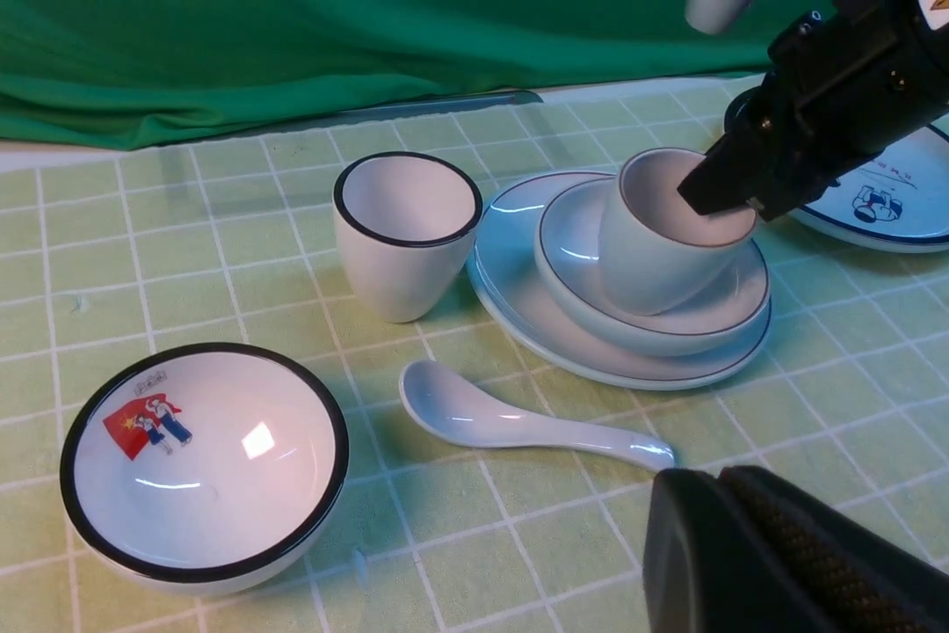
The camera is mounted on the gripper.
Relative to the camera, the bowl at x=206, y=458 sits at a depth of 37.1 centimetres.
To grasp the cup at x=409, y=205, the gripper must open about 7.3 centimetres.
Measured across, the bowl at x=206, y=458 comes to 11.6 centimetres.
